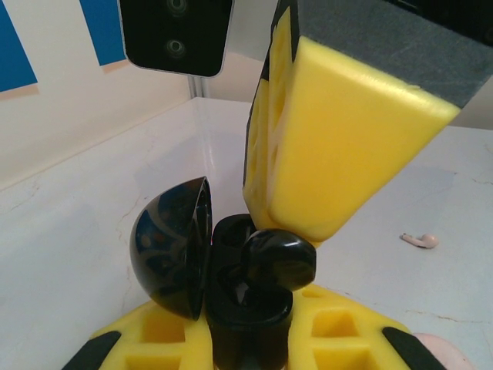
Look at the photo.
need width of the black earbud at (281, 257)
[millimeters] Tell me briefly.
Roughly 16 mm.
Now find how far the black earbud at (281, 257) is from the black charging case at (245, 312). [millimeters] Tell me briefly.
Around 17 mm.
Find the depth of the black charging case at (245, 312). [millimeters] Answer in a sentence.
The camera is 69 mm from the black charging case at (245, 312).
Please tell me the depth of the black earbud at (281, 257) as seen from the camera. [millimeters] Answer in a sentence.
It's about 63 mm away.
